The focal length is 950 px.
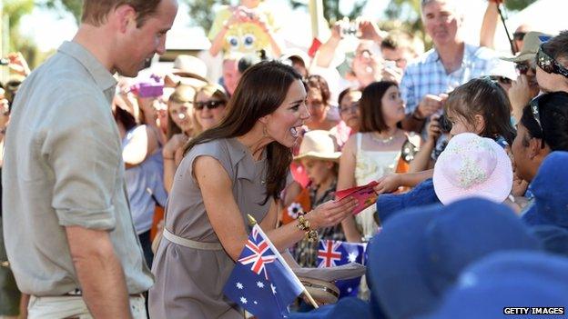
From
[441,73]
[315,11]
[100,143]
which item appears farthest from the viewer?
[315,11]

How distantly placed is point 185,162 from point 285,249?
0.66 m

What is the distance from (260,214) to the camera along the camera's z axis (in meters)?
4.79

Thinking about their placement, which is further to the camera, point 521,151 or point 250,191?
point 250,191

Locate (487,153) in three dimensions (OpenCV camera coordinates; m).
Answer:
(0.71, -0.02, 3.31)

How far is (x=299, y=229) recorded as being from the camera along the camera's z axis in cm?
454

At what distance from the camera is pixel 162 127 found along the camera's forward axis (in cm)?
877

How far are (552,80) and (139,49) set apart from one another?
1.96 m

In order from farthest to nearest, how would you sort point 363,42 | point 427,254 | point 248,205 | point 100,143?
point 363,42 > point 248,205 > point 100,143 > point 427,254

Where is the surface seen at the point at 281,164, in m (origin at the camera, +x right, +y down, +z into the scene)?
(-0.01, 0.03, 4.90)

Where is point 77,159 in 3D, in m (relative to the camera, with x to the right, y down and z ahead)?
(-0.64, 0.00, 2.92)

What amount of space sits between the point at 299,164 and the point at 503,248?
6580mm

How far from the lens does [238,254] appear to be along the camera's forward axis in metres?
4.35

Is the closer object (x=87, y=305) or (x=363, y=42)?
(x=87, y=305)

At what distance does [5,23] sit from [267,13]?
7.40m

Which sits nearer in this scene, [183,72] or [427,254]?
[427,254]

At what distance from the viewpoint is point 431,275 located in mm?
1751

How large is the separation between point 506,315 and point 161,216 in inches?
252

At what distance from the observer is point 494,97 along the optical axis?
4602mm

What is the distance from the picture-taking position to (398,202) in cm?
381

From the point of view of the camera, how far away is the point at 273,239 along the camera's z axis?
14.9 ft

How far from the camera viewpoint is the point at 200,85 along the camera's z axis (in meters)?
8.42

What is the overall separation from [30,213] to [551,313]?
1846 mm
